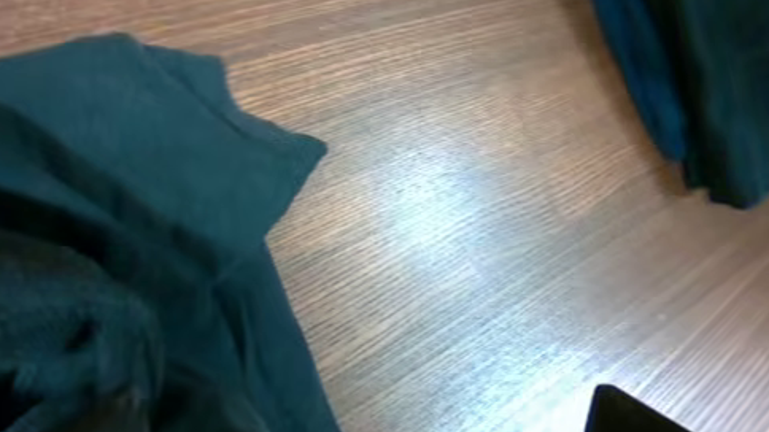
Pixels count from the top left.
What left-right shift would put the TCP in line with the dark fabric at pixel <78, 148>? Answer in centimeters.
left by 11.4 centimeters

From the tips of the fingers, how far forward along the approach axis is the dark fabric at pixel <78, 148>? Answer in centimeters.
around 12.3 centimeters

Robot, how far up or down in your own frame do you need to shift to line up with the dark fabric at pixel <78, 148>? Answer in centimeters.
up by 1.2 centimeters

